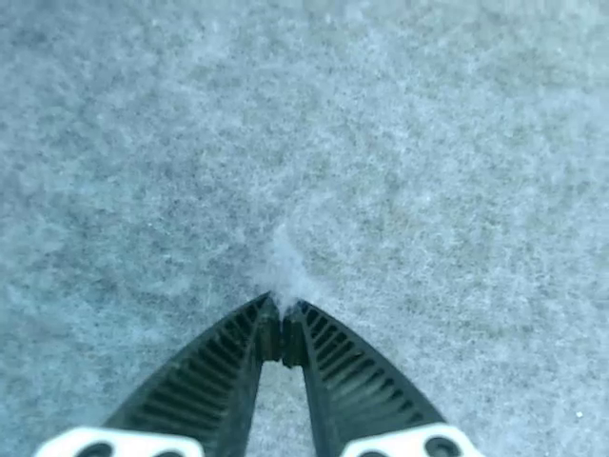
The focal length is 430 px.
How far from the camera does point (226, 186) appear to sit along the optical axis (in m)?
0.14

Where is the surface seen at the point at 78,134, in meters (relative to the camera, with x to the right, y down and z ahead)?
(-0.075, -0.030, 0.137)

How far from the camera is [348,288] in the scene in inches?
5.53

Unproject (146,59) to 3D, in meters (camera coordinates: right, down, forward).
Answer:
(-0.056, -0.056, 0.143)

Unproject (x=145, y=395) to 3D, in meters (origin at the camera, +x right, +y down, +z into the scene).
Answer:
(-0.033, 0.033, 0.085)

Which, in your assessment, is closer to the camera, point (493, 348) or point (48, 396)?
point (48, 396)

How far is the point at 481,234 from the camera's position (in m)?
0.15

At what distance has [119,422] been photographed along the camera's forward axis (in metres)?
0.08

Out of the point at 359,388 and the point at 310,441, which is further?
the point at 310,441

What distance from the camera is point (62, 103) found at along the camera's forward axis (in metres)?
0.14

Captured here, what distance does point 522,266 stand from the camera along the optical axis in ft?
0.50

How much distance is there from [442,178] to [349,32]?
6.2 cm

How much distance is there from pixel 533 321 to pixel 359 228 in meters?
0.07

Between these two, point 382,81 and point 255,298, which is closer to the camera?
point 255,298

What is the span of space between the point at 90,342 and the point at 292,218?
0.07 meters

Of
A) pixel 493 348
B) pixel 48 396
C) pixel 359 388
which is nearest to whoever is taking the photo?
pixel 359 388

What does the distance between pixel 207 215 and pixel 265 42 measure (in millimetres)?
64

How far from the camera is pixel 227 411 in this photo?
0.278 ft

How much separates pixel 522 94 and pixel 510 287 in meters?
0.07

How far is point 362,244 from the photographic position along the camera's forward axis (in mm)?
144

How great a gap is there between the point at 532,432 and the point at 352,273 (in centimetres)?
8.1

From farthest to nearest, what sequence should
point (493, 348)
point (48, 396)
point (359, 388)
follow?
point (493, 348), point (48, 396), point (359, 388)

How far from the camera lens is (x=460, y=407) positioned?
140mm
